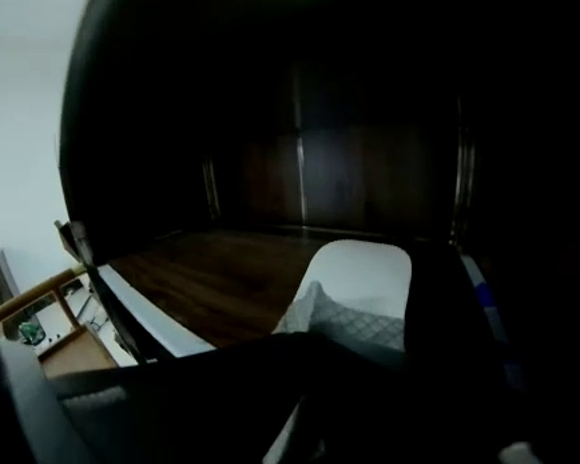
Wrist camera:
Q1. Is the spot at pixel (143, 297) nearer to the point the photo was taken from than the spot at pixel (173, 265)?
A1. yes

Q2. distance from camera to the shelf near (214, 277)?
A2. That's 0.301 meters.

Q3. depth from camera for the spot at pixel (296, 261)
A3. About 0.332 meters from the camera.

